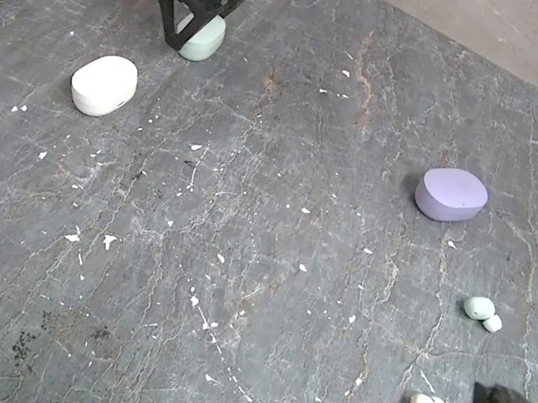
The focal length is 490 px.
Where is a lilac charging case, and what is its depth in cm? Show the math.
Location: (451, 194)
Edges: (414, 194), (487, 194)
Span in pixels = 487 - 414 = 73 px
Actual span ~ 6.3 cm
Distance = focal length * actual span / span in pixels = 490 * 6.3 / 73 = 42.3 cm
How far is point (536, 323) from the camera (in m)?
0.379
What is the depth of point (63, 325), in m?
0.306
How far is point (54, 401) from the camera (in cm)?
27.8
